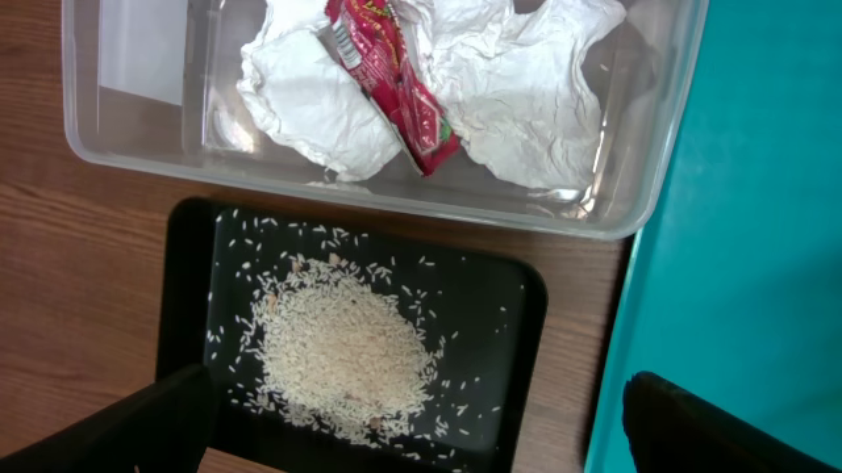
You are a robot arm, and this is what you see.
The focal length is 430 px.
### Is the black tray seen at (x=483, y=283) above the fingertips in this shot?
yes

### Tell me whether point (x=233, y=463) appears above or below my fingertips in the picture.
below

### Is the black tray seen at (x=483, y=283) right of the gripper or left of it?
right

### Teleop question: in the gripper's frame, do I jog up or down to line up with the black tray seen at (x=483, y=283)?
down

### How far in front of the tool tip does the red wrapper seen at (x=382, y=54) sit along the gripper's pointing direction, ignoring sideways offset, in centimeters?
22.0 centimeters

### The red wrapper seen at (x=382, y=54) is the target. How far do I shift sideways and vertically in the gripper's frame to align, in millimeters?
left by 25 millimeters and up by 58 millimeters

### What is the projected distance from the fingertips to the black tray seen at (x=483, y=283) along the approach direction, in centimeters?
18.7 centimeters

